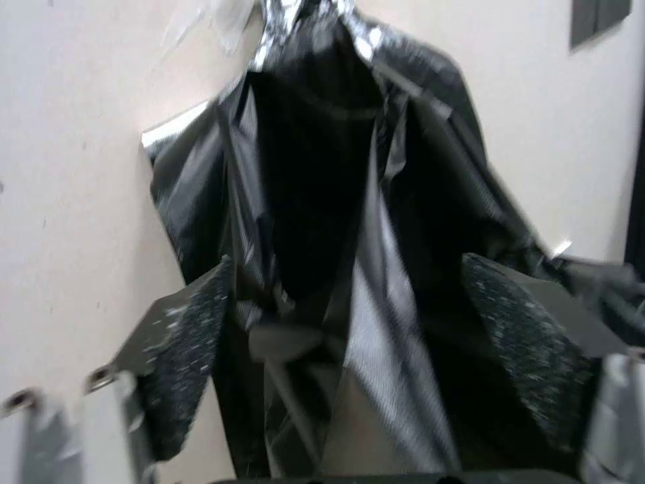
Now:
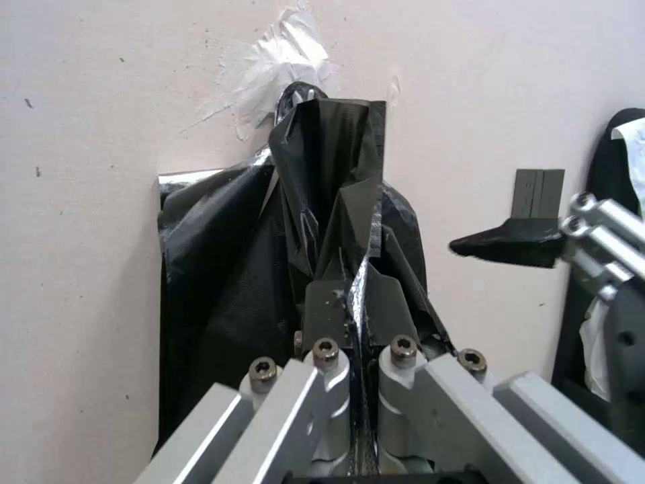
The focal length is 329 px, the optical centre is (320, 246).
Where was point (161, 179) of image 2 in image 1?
[145, 139]
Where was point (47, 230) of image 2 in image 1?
[36, 248]
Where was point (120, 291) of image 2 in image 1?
[138, 284]
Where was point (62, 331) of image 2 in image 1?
[91, 347]
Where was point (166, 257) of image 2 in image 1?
[171, 231]
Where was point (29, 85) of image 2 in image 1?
out of view
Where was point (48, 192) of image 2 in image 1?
[21, 204]
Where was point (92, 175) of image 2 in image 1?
[64, 165]
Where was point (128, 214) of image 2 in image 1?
[121, 196]
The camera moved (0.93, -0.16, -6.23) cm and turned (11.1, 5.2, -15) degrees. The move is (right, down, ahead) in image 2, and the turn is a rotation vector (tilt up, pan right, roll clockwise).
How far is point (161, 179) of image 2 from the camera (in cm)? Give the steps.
Same point in image 1: (145, 139)
Lens distortion: small, but non-square pixels can throw off triangulation
Depth by eye ≈ 31.2 cm
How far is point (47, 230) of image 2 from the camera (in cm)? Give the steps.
Same point in image 1: (36, 248)
Lens distortion: small
Corrected for the turn = (36, 248) rotated by (-11.1, -5.2, 15) degrees = (-18, 230)
Parallax in x = -18 - 47 = -65 px
Pixels from centre = -18 - 320 = -338 px
Depth = (focal length × move right - pixels from centre × move ahead) / parallax = (329 × 0.93 - (-338) × (-6.23)) / (-65) = (305.97 - 2105.74) / (-65) = -1799.77 / (-65) = 27.7 cm
